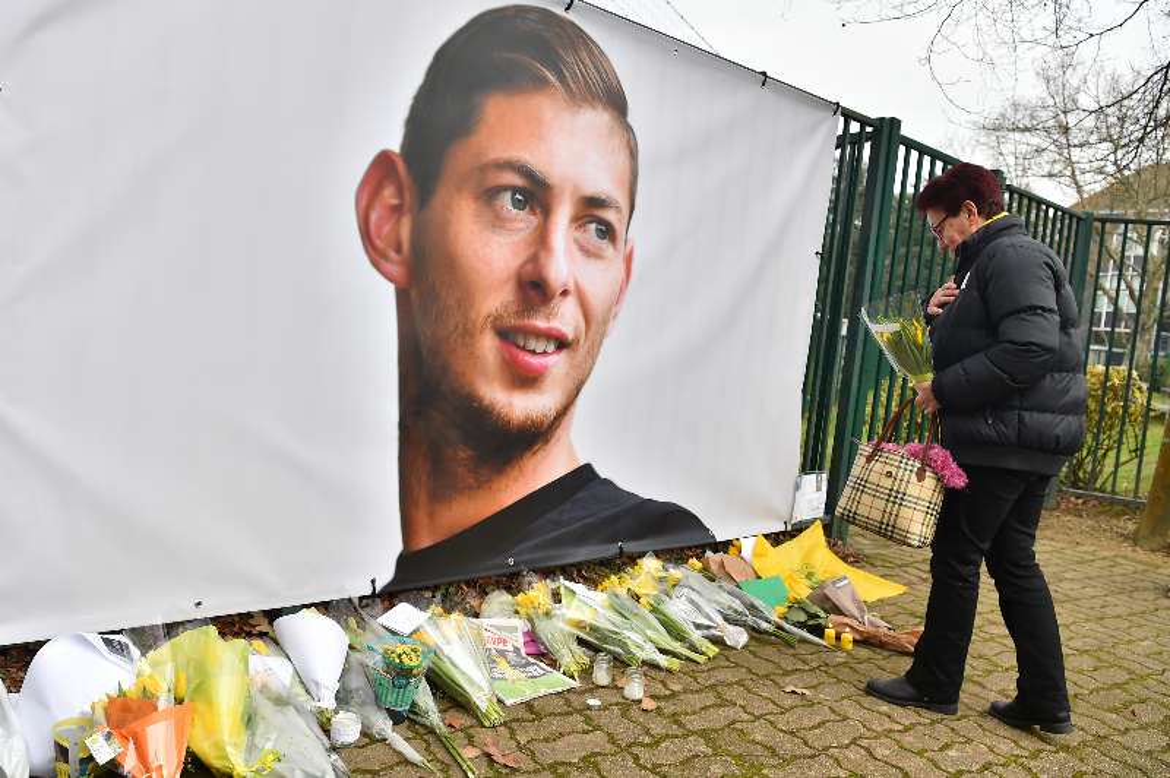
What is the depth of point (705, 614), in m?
3.980
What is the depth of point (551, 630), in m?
3.584
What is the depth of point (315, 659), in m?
2.984
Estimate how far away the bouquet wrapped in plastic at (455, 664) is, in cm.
318.4
